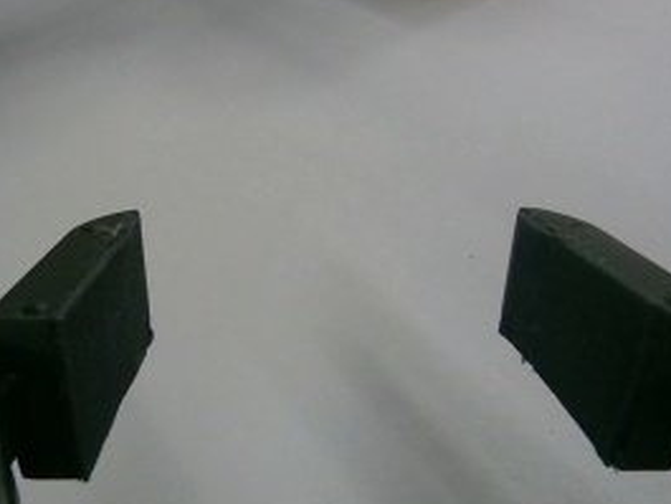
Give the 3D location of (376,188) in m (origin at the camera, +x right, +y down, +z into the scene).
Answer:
(0.015, -0.024, 0.208)

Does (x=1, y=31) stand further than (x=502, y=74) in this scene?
Yes

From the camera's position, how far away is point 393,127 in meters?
0.227

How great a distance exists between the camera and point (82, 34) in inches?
12.79

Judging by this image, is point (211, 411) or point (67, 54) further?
point (67, 54)

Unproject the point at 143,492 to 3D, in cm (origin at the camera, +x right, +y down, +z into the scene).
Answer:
(-5.5, 6.9, 15.1)

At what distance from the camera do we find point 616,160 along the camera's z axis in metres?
0.199

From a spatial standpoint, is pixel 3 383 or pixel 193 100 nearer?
pixel 3 383

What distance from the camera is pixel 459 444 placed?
0.147 metres

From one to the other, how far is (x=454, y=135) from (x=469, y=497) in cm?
13.4

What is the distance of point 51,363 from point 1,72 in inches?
12.59

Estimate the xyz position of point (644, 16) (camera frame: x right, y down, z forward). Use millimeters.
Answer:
(130, -100, 245)

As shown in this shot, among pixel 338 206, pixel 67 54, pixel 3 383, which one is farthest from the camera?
pixel 67 54

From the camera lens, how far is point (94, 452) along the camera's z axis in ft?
0.251

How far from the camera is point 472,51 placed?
24.9 cm

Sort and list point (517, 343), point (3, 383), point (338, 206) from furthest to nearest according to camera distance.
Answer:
point (338, 206)
point (517, 343)
point (3, 383)

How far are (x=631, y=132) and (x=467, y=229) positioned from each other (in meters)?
0.072

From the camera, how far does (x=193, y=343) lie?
0.589ft

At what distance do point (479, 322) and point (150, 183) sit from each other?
0.147 meters

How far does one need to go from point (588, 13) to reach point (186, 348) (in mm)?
223

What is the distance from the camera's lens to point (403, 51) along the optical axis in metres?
0.258

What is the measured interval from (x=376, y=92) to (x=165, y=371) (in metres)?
0.147

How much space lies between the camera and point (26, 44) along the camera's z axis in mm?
330
